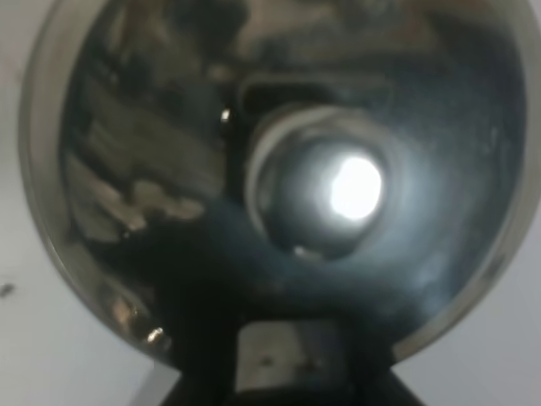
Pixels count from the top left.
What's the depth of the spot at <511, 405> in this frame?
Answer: 41.7cm
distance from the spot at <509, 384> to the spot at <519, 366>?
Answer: 1.4cm
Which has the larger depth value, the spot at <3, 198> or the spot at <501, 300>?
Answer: The spot at <501, 300>
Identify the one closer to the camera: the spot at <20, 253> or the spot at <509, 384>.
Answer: The spot at <20, 253>
